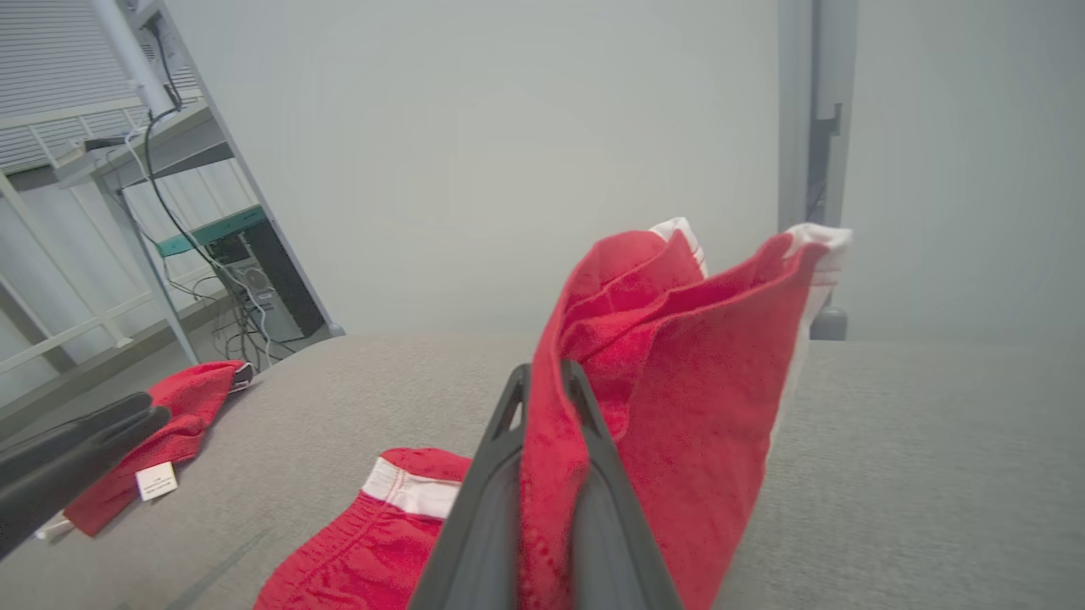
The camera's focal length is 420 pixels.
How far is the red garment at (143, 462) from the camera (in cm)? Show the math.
Physical size ≈ 21.0 cm
Endpoints: (93, 535), (214, 362)
Apparent size = √((214 − 93)² + (535 − 362)²) = 211 px
Distance = focal length × physical size / apparent size = 420 × 21.0 / 211 = 41.8 cm
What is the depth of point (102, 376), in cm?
201.9
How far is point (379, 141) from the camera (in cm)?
71.8
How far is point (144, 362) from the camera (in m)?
2.147
